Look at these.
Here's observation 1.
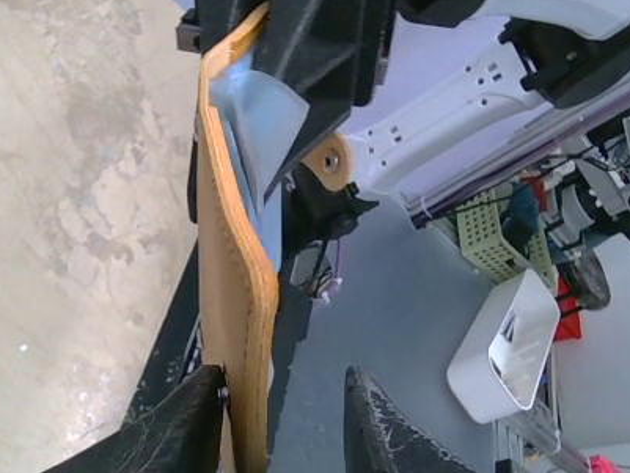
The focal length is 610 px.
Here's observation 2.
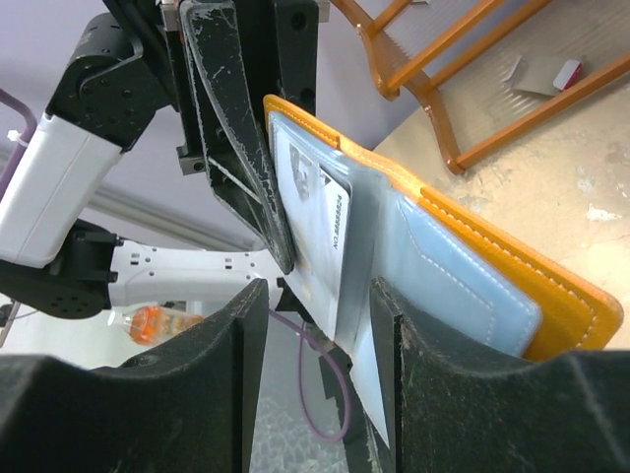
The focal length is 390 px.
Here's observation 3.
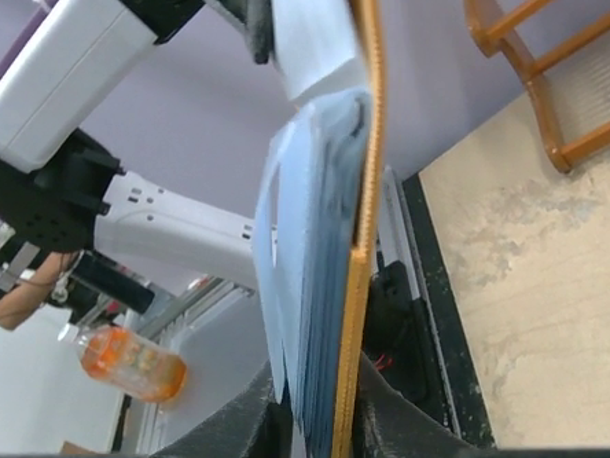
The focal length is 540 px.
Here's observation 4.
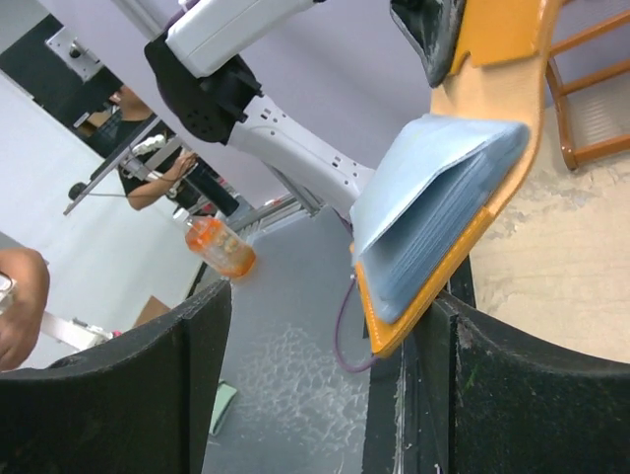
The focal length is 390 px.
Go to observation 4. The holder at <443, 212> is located 2.2 inches from the end effector's fingertips.
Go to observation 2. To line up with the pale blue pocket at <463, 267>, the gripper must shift right.
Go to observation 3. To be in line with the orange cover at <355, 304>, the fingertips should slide 0.3 inches to the right.
